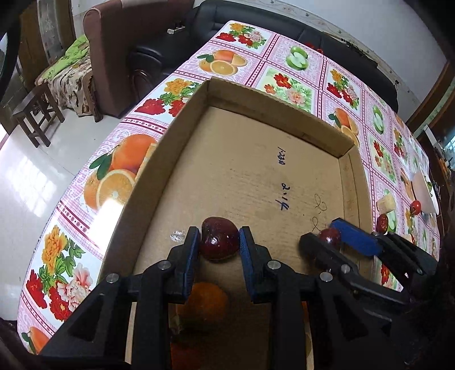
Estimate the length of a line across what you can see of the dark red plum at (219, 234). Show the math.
Actual size ≈ 3.1 cm
Edge pixels: (218, 262), (221, 217)
Size in the image = √((221 - 218)² + (262 - 217)²) = 45 px
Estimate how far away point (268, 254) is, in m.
0.088
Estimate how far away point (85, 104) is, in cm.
100.6
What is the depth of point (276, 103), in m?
0.171
